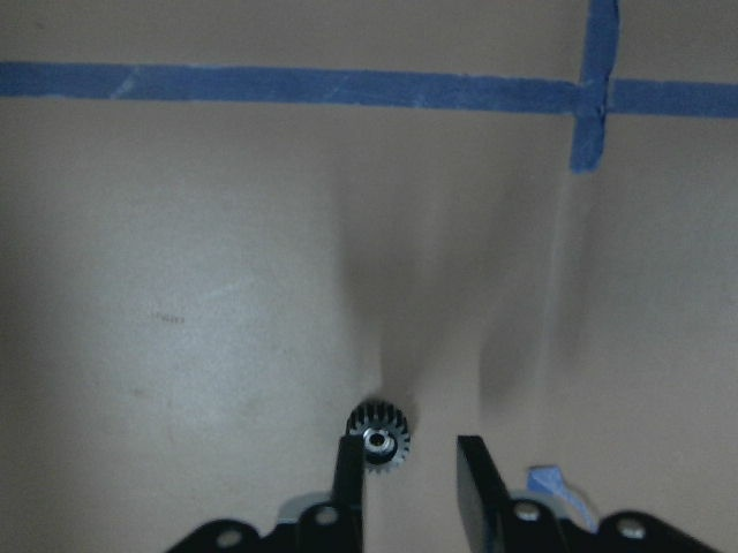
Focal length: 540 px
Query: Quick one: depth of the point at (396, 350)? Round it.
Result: 18 centimetres.
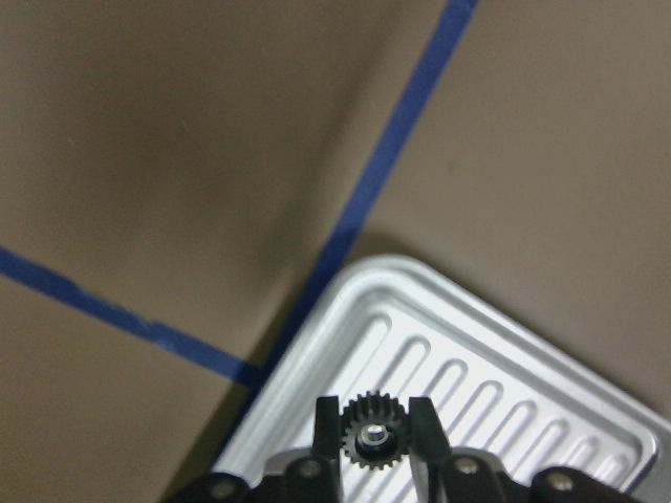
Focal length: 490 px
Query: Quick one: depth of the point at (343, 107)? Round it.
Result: 20 centimetres.
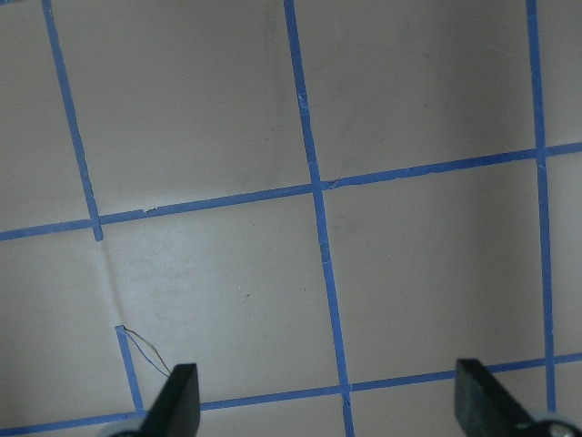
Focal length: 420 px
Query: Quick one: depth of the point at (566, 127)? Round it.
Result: 44 centimetres.
